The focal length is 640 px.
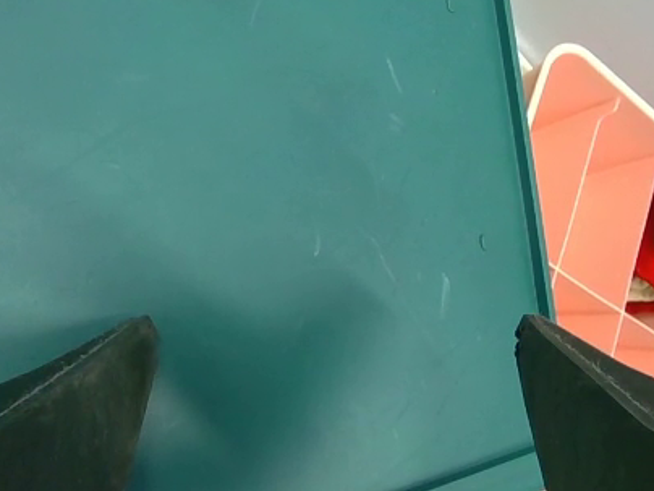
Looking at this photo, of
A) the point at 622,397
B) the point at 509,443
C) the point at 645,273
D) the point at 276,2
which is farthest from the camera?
the point at 645,273

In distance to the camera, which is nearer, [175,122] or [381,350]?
[175,122]

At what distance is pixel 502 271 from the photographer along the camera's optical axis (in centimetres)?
20.6

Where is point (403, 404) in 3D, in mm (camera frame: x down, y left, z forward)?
(46, -23, 185)

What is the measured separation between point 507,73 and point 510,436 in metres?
0.121

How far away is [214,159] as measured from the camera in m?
0.166

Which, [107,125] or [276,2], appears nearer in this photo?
[107,125]

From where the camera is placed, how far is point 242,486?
0.527ft

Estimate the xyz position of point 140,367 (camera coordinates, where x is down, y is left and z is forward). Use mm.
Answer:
(27, 41, 142)

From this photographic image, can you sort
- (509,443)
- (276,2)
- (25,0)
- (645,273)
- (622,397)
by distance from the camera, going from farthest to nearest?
(645,273), (509,443), (276,2), (25,0), (622,397)

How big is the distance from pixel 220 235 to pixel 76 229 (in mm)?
34

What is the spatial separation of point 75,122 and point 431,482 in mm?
138

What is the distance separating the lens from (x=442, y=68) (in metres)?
0.203

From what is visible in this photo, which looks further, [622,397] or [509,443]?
[509,443]

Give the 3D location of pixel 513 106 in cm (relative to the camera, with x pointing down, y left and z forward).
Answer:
(-4.7, -6.4, 21.3)

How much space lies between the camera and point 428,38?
7.94 inches

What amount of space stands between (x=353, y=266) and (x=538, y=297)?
7.2 cm

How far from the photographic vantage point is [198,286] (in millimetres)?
161

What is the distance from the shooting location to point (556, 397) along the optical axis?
0.118 m

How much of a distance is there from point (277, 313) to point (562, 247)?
0.276m

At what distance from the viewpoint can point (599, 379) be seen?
0.322 ft

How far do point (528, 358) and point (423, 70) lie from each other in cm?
10.3

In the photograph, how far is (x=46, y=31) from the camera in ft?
0.492
